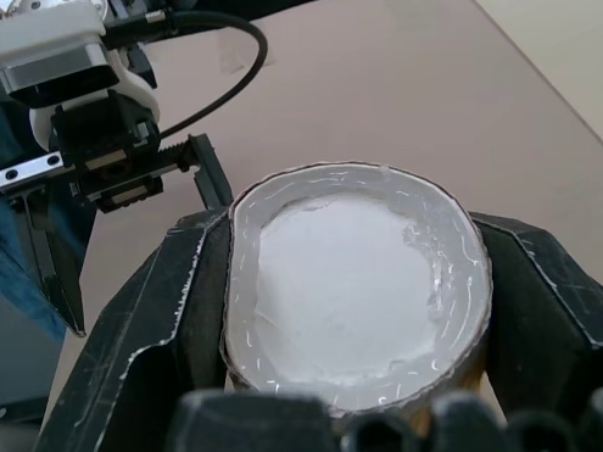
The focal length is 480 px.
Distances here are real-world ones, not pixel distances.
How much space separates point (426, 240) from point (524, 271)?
23mm

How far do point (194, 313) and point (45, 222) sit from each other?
0.19 metres

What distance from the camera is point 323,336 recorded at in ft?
0.28

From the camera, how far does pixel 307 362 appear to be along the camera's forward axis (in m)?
0.08

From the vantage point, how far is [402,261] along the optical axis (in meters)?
0.09

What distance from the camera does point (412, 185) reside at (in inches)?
3.97

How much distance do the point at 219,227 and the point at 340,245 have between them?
0.02 metres

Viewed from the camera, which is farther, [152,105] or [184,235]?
[152,105]

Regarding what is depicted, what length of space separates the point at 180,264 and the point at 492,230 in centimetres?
5.6

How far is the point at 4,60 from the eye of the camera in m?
0.18

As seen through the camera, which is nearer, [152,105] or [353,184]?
[353,184]

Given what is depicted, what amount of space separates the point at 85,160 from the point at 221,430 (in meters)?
0.20

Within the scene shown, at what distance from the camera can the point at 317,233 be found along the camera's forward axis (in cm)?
10.0

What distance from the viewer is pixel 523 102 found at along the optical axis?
390 mm

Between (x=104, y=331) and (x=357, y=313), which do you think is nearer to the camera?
(x=104, y=331)

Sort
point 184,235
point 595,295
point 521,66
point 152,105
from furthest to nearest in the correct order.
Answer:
1. point 521,66
2. point 152,105
3. point 184,235
4. point 595,295

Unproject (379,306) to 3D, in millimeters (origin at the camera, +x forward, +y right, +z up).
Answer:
(87, 14, -14)

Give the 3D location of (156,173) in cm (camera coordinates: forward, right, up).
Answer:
(26.4, -7.9, 2.9)

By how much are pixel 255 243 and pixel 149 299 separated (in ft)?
0.11

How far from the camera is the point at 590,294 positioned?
2.53 inches

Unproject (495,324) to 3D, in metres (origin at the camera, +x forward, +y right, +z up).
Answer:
(0.084, 0.034, -0.017)

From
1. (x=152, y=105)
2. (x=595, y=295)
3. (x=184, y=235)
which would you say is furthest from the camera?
(x=152, y=105)

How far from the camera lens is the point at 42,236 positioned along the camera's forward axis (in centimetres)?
22.4
